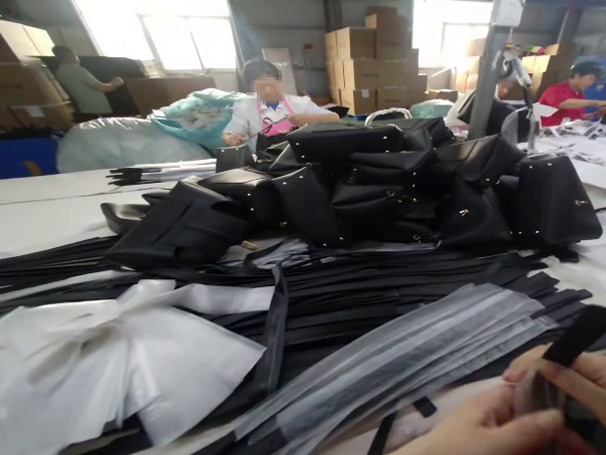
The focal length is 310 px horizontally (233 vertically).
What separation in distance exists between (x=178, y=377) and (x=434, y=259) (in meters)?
0.530

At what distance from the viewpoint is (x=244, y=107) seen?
1.769 m

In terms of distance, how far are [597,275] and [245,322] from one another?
0.717 m

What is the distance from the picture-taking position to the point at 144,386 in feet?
1.593

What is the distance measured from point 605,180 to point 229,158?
126.5 centimetres

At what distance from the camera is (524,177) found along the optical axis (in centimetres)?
69.0

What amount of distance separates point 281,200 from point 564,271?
691 mm

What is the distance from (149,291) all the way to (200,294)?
7.5 cm

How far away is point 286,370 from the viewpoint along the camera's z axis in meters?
0.470

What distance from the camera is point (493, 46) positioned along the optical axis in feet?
2.692

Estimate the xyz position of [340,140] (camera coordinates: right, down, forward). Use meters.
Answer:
(0.096, -0.287, 0.771)

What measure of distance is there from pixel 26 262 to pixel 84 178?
0.791 m

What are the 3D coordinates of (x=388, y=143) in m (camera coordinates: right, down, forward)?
(0.207, -0.270, 0.730)

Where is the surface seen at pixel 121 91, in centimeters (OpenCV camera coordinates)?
(-188.8, -195.5, 385.8)

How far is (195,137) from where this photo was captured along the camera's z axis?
9.054ft

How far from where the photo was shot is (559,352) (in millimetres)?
222

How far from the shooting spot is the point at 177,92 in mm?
4361

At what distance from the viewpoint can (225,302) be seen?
1.929ft
